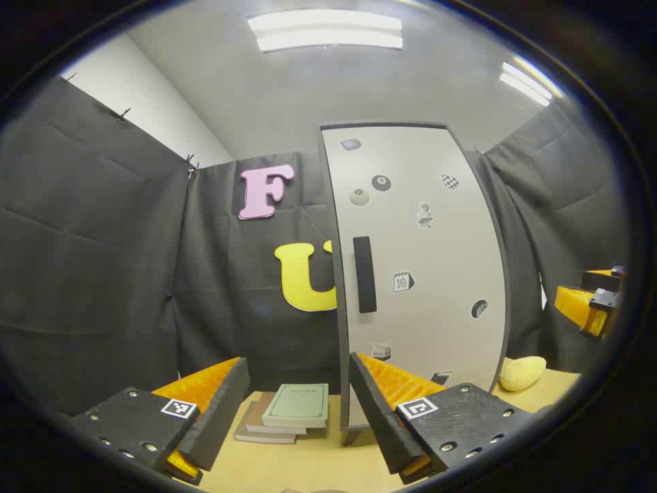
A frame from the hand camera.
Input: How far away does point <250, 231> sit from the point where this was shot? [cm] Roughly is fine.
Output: 57 cm
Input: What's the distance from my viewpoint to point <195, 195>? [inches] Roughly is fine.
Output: 23 in
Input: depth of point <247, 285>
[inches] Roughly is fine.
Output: 21 in
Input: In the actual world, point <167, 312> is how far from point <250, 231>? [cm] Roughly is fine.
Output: 40 cm
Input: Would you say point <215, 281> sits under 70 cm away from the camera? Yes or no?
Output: Yes
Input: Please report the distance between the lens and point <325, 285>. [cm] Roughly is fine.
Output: 55 cm
